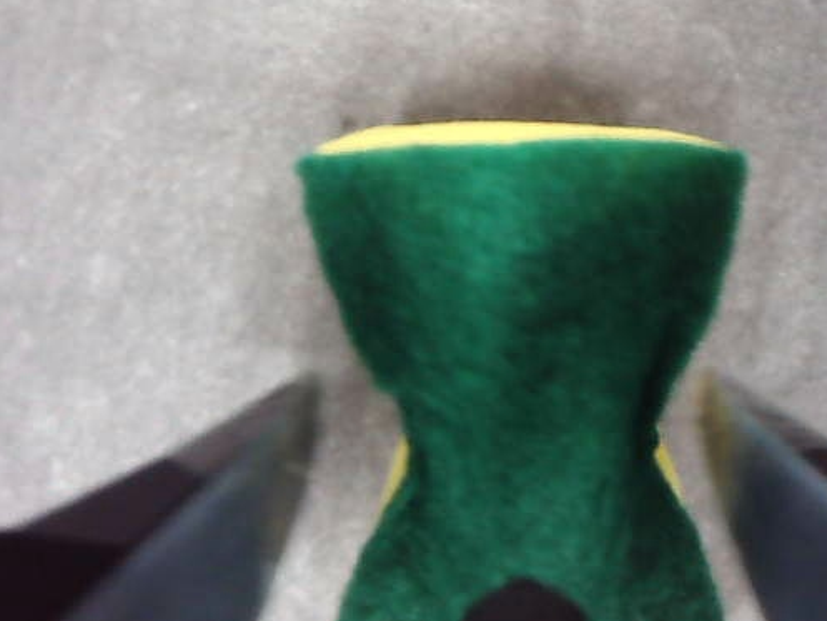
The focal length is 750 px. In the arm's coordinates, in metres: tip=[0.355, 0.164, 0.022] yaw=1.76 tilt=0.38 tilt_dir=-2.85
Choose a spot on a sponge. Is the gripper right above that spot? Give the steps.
Sponge: pixel (524, 265)
Going straight down, the gripper lands at: (511, 389)
Error right in the image ≈ 0.002 m
Error up in the image ≈ 0.022 m
Image right, in the arm's axes = (cos(yaw), sin(yaw)) = (cos(1.76), sin(1.76)) = (-0.188, 0.982)
Image up, in the arm's axes = (-sin(yaw), cos(yaw)) = (-0.982, -0.188)
Move = error right * image right + error up * image up = 0.002 * (-0.188, 0.982) + 0.022 * (-0.982, -0.188) = (-0.022, -0.002) m
Target = tip + move = (0.355, 0.164) + (-0.022, -0.002) = (0.333, 0.162) m
Length of the move = sqrt((-0.022)^2 + (-0.002)^2) = 0.022 m
Lined up (within 0.02 m)? 0.022 >= 0.02, so no
